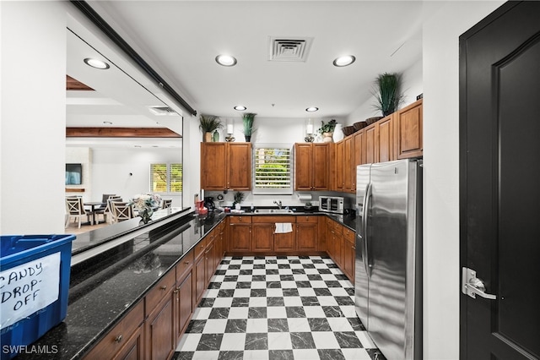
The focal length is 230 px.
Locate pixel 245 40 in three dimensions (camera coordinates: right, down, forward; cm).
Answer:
(-24, -134, 217)

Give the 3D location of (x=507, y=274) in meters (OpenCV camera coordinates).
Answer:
(1.04, 0.41, 0.99)

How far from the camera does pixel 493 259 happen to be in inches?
41.4

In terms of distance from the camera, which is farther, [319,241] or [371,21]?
[319,241]

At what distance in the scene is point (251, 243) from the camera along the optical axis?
4488 millimetres

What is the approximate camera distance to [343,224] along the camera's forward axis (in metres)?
3.50

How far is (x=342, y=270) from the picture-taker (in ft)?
12.0

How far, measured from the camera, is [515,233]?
966 mm

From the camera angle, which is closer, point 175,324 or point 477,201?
point 477,201

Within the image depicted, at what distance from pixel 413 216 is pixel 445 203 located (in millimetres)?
273

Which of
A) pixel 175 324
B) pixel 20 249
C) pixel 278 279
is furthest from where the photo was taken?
pixel 278 279

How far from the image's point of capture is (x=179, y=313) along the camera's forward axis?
193 cm

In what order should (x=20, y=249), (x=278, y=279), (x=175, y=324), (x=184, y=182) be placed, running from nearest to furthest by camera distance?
(x=20, y=249) → (x=175, y=324) → (x=278, y=279) → (x=184, y=182)

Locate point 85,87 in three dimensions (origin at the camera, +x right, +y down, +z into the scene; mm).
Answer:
(-1984, -994, 2432)

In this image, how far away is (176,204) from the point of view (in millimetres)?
3924

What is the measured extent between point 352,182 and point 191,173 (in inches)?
113

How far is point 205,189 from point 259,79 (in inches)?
104

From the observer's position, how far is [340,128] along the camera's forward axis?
16.5 ft

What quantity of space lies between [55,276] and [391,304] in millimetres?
2123

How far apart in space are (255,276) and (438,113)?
3.15 metres

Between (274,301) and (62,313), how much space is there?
226cm

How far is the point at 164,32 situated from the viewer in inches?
81.4

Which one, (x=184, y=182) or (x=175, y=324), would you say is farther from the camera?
(x=184, y=182)
